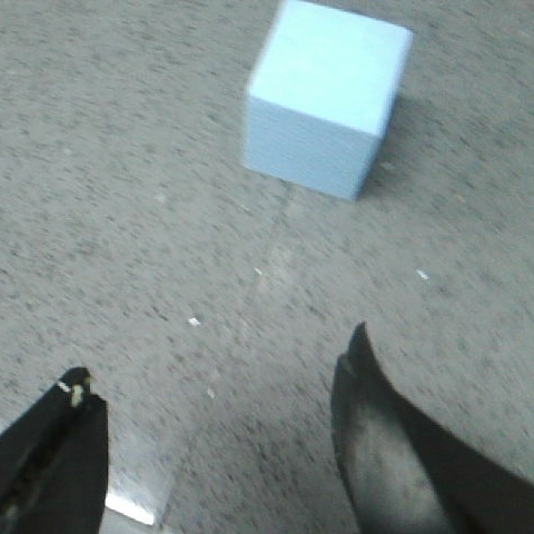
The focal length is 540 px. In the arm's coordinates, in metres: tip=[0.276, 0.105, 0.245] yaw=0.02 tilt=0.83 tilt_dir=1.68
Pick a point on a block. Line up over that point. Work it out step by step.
Block: at (323, 86)
Spot straight below the gripper: (246, 463)
Error right in the picture ≈ 0.044 m
Error up in the picture ≈ 0.143 m
Picture right, in the arm's axes = (cos(yaw), sin(yaw)) = (cos(0.02), sin(0.02)) = (1.000, 0.020)
Picture up, in the arm's axes = (-sin(yaw), cos(yaw)) = (-0.020, 1.000)
Move = error right × picture right + error up × picture up = 0.044 × (1.000, 0.020) + 0.143 × (-0.020, 1.000) = (0.041, 0.144) m
Target = tip + move = (0.276, 0.105) + (0.041, 0.144) = (0.317, 0.249) m
Length of the move = √(0.041² + 0.144²) = 0.150 m
Lined up before the move (within 0.02 m)? 0.150 ≥ 0.02, so no
